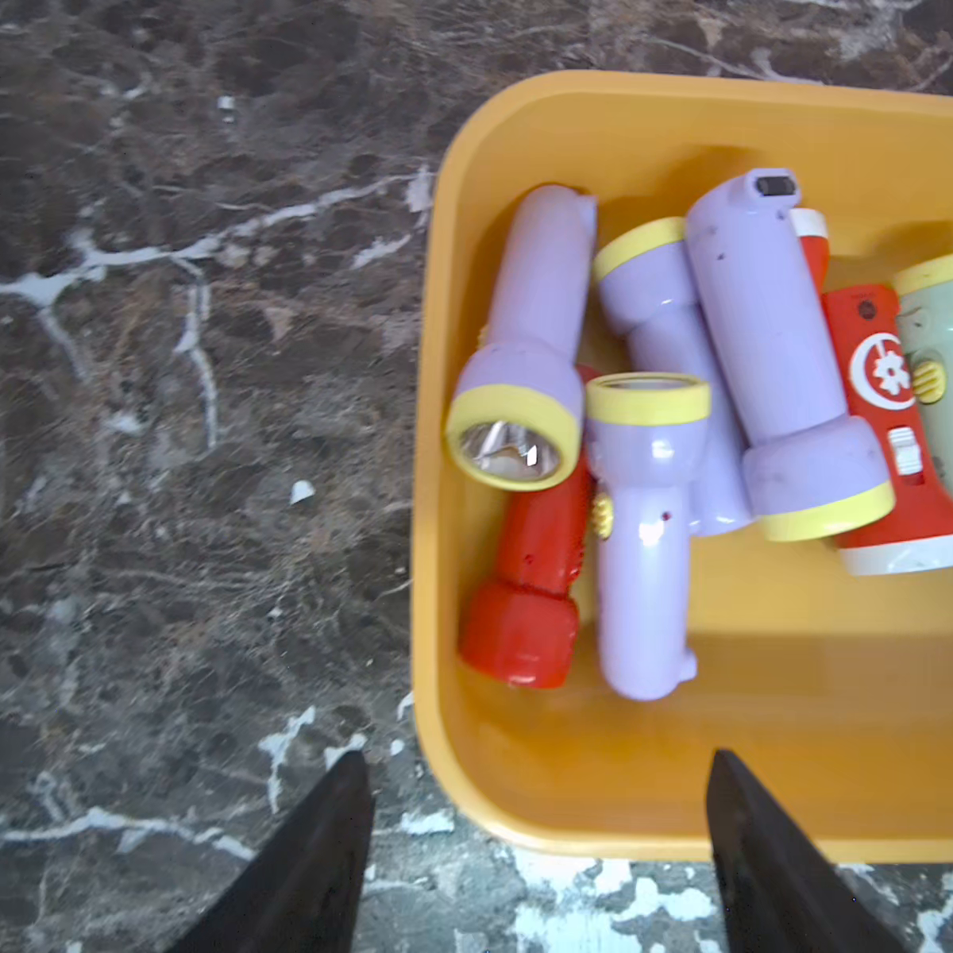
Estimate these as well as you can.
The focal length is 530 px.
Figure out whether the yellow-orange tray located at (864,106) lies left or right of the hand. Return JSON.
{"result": "right"}
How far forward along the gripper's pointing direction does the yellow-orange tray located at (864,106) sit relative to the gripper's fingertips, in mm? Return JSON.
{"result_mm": 163}
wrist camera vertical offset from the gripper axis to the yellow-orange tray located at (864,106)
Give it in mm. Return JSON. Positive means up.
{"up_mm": 111}
